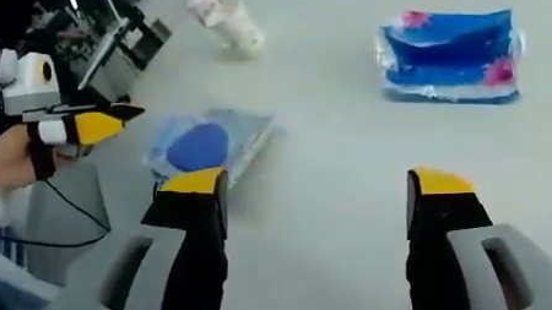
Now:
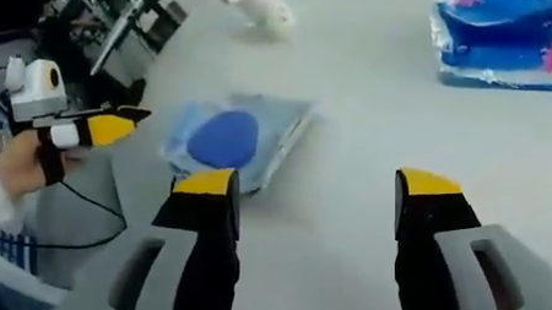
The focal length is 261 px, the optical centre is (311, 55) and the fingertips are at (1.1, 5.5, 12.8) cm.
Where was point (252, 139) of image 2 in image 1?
[223, 149]
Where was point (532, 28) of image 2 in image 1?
[476, 47]
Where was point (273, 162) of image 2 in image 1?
[236, 168]
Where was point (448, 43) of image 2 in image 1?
[393, 63]
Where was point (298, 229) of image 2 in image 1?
[267, 234]
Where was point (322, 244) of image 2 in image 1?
[292, 248]
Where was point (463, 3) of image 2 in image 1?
[412, 25]
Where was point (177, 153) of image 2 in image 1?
[158, 161]
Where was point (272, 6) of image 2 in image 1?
[243, 30]
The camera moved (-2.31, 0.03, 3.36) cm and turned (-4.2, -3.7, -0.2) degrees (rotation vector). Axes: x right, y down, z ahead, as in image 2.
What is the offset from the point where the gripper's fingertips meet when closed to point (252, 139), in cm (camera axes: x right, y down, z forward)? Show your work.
Same point in image 1: (223, 149)
Lens distortion: too large to triangulate
Depth by eye ≈ 23.7 cm
Right of the camera ≈ -5.7 cm
Down from the camera ≈ 8.0 cm
Offset = (right, down, depth) - fingertips = (-5.7, 8.0, 23.7) - (1.1, 5.5, 12.8) = (-6.8, 2.5, 10.9) cm
Between the fingers? no
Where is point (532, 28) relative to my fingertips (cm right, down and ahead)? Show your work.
Same point in image 1: (476, 47)
Lens distortion: too large to triangulate
Depth by eye ≈ 15.4 cm
Right of the camera ≈ 18.1 cm
Down from the camera ≈ -2.2 cm
Offset = (right, down, depth) - fingertips = (18.1, -2.2, 15.4) - (1.1, 5.5, 12.8) = (17.0, -7.7, 2.6) cm
Between the fingers? no
